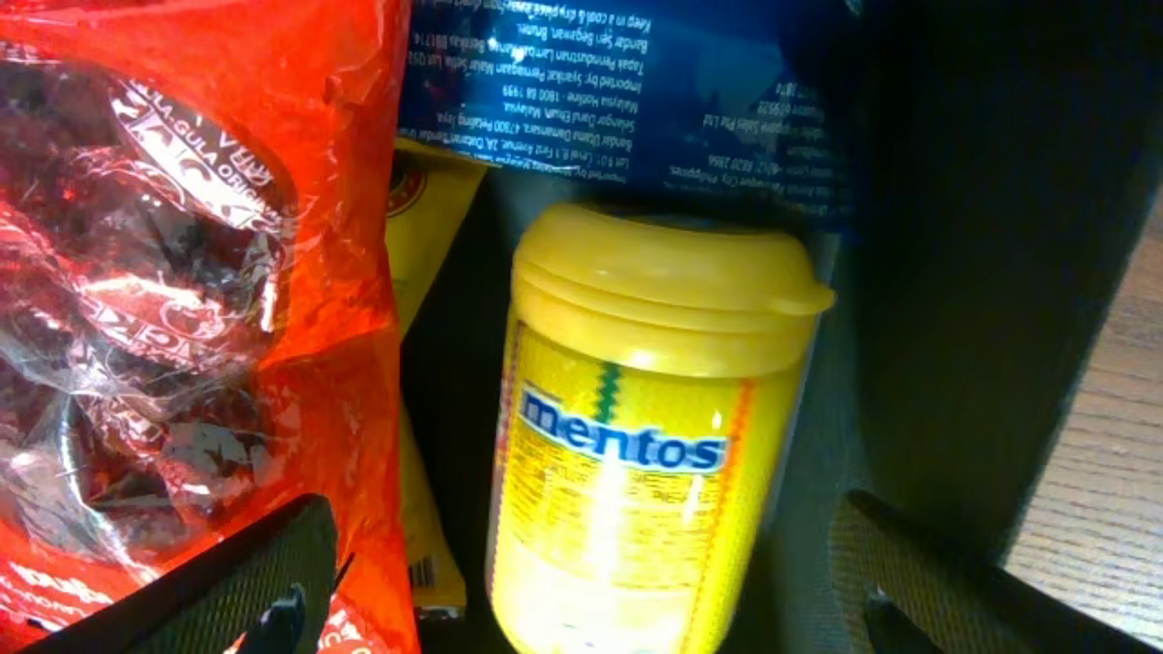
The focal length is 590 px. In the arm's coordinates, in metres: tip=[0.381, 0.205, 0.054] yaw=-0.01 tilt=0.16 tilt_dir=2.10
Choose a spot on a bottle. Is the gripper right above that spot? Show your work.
Bottle: pixel (664, 315)
Going straight down, the gripper lands at: (577, 523)
Offset right in the image: about 0.013 m
Offset up in the image: about 0.037 m
Image right, in the arm's axes = (cos(yaw), sin(yaw)) = (cos(-0.01), sin(-0.01)) = (1.000, -0.010)
Image up, in the arm's axes = (-sin(yaw), cos(yaw)) = (0.010, 1.000)
Move = offset right * image right + offset up * image up = 0.013 * (1.000, -0.010) + 0.037 * (0.010, 1.000) = (0.013, 0.037) m
Goal = tip + move = (0.381, 0.205) + (0.013, 0.037) = (0.394, 0.242) m
Distance to move = sqrt(0.013^2 + 0.037^2) = 0.039 m
Lined up (within 0.02 m)? 0.039 >= 0.02, so no
